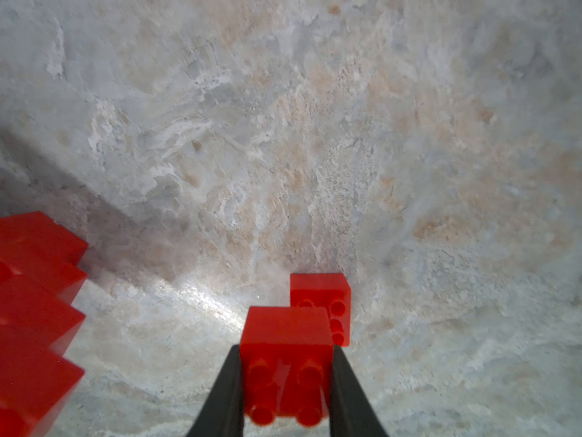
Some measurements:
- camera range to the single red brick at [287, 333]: 3 inches
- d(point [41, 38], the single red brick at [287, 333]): 7 inches
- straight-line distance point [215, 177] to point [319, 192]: 2 inches
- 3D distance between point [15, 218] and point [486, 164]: 10 inches
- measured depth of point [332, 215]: 5 inches
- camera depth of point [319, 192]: 5 inches
